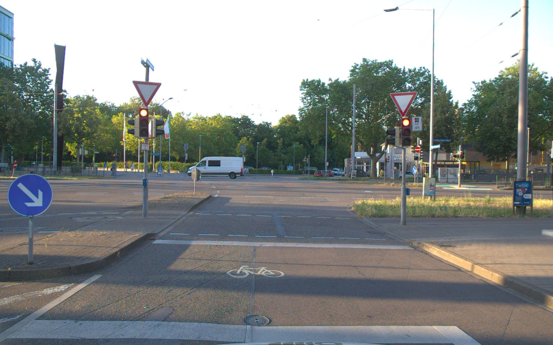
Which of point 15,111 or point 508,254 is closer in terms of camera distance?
point 508,254

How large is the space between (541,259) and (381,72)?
6128 cm

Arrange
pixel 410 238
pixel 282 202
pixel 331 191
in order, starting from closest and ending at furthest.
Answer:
pixel 410 238 < pixel 282 202 < pixel 331 191

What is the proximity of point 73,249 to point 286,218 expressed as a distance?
8085mm

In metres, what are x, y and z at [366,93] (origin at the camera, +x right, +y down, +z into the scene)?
(11.82, -10.00, 64.29)

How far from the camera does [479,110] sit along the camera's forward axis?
67.3 m

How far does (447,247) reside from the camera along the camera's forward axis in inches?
364

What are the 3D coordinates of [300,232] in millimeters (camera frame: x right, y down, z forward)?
(516, 1559, 12106)

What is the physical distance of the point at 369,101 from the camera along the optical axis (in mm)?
67547

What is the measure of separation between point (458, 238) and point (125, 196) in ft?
56.1

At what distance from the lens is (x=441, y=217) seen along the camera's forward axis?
1615 cm

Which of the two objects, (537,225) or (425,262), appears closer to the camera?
(425,262)

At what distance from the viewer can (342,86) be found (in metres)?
67.9

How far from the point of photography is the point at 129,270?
279 inches

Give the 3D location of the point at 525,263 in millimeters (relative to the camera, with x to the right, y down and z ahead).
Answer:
(4001, 1471, 7606)

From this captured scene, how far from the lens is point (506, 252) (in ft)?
28.6

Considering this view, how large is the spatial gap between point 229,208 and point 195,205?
1.30 metres

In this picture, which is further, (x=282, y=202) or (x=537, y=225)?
(x=282, y=202)

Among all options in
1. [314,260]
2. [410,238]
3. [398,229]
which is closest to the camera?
[314,260]

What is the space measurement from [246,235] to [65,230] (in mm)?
4478

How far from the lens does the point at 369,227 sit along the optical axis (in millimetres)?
13758

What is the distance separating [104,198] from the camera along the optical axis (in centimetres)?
2186

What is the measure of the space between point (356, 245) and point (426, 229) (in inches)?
151
